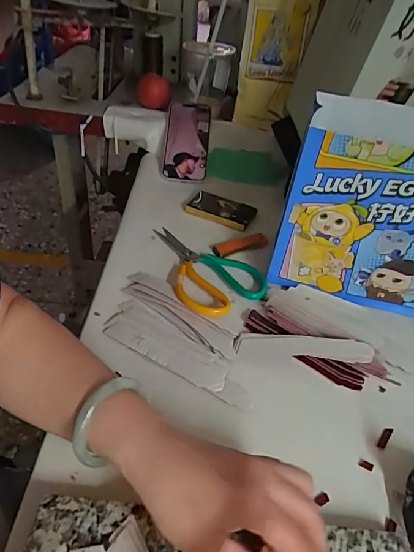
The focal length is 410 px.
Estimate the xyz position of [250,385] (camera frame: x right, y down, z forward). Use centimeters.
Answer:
(4.4, 11.2, 42.0)

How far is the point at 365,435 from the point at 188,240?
34.1 cm

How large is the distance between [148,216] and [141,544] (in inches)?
17.90

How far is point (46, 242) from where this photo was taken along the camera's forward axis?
5.541ft

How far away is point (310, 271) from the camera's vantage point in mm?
501

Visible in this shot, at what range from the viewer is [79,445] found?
29.7 cm

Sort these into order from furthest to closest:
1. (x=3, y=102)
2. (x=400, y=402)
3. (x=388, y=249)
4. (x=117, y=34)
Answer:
1. (x=117, y=34)
2. (x=3, y=102)
3. (x=388, y=249)
4. (x=400, y=402)

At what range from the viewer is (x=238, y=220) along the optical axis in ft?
2.026

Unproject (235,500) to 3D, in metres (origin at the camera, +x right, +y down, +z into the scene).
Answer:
(0.017, 0.134, 0.246)

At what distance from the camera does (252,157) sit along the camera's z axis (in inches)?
29.78

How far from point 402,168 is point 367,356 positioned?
19.0 cm

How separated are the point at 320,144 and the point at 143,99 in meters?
0.643

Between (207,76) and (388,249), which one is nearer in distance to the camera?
(388,249)

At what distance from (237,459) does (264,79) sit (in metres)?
0.594

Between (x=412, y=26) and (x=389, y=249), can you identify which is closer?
(x=412, y=26)

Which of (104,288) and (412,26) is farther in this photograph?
(104,288)

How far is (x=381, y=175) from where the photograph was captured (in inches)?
15.60

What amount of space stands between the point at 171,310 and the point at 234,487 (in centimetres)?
26.0

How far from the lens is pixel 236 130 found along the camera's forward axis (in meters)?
0.777

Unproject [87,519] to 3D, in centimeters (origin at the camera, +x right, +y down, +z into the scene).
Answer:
(-8.8, 17.9, 30.2)

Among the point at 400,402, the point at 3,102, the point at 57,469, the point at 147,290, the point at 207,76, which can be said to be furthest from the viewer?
the point at 207,76

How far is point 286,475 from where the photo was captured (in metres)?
0.281

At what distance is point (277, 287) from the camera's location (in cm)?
52.9
